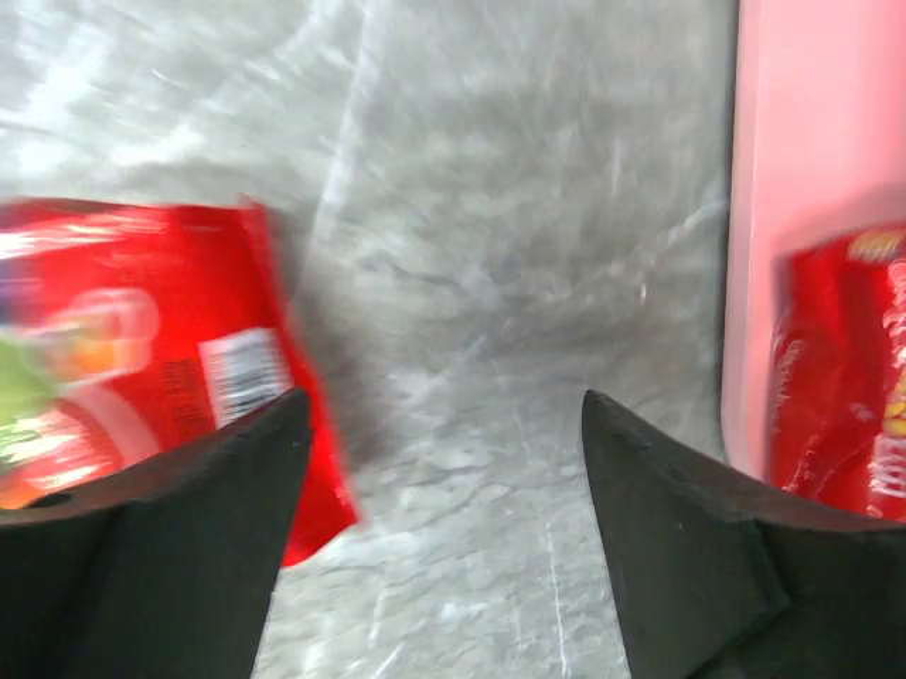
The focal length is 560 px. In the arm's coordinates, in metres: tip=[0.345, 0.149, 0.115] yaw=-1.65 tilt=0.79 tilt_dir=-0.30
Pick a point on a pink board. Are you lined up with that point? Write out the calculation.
Pink board: pixel (772, 170)
Going straight down, the gripper lands at: (403, 351)
Offset right in the image ≈ 0.166 m
Offset up in the image ≈ 0.083 m
Image right, in the arm's axes = (cos(yaw), sin(yaw)) = (cos(-1.65), sin(-1.65)) = (-0.079, -0.997)
Image up, in the arm's axes = (-sin(yaw), cos(yaw)) = (0.997, -0.079)
Move = offset right × image right + offset up × image up = 0.166 × (-0.079, -0.997) + 0.083 × (0.997, -0.079) = (0.070, -0.172) m
Goal = tip + move = (0.345, 0.149) + (0.070, -0.172) = (0.415, -0.023) m
Distance to move = √(0.070² + (-0.172)²) = 0.186 m
Lined up (within 0.02 m)? 0.186 ≥ 0.02, so no
